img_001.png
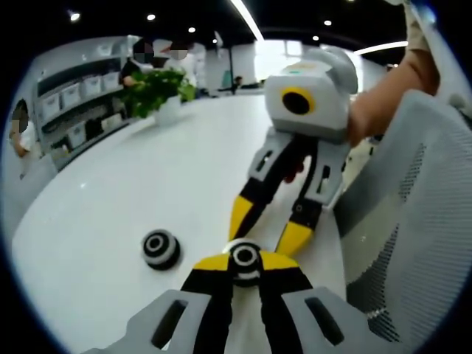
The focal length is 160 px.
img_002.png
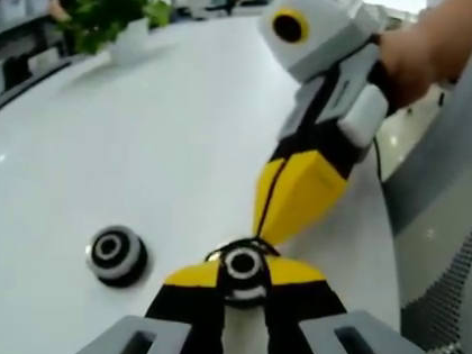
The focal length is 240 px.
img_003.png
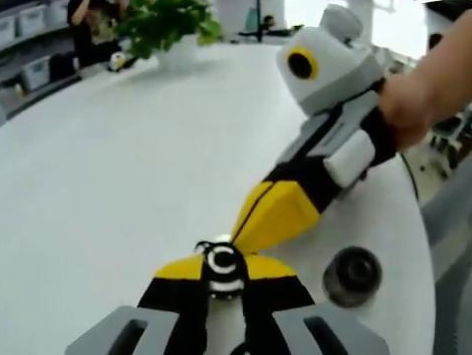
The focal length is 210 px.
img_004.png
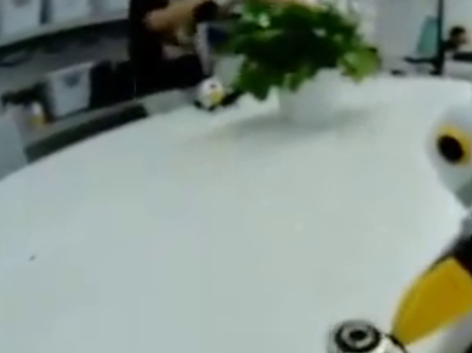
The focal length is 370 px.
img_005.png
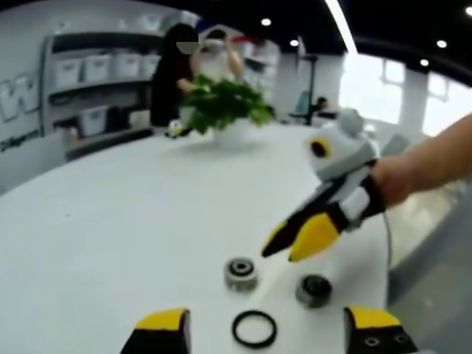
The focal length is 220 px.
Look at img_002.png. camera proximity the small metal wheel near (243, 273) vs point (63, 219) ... The small metal wheel near (243, 273)
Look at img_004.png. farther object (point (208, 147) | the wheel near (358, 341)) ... Point (208, 147)
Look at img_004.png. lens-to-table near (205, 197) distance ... 51.8 cm
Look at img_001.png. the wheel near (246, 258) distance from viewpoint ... 12.4 cm
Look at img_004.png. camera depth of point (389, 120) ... 79.9 cm
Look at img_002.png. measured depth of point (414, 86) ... 13.9 cm
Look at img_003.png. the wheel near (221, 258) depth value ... 12.5 cm
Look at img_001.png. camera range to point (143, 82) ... 50.8 cm
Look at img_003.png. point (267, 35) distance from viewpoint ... 293.0 cm
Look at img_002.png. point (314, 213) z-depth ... 10.9 cm
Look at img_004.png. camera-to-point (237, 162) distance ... 63.8 cm
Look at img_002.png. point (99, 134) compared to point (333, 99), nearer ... Point (333, 99)
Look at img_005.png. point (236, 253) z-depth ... 29.5 cm
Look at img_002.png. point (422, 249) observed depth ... 86.5 cm
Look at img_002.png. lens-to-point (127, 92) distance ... 40.9 cm
